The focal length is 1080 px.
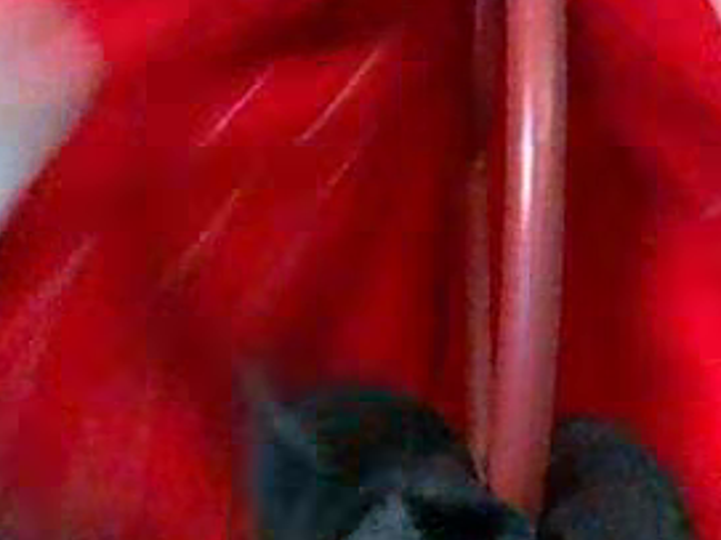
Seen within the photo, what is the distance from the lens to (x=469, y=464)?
0.253 ft

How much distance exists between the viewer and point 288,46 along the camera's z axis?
152mm

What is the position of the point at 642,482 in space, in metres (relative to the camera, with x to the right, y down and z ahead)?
(0.021, 0.016, 0.079)

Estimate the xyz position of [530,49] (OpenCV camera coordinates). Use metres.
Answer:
(0.014, -0.018, 0.089)

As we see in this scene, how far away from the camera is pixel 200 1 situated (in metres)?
0.144

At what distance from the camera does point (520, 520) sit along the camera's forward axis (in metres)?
0.075

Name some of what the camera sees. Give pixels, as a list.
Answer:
- red hanger [528,227]

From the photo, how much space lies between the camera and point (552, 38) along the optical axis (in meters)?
0.090

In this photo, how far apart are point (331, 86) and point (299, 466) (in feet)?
0.298

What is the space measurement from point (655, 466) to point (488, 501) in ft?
0.060

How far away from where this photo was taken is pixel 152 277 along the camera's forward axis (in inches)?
5.72

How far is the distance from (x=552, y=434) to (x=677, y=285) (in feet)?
0.204

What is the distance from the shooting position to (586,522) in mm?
75

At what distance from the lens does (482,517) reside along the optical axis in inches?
2.84
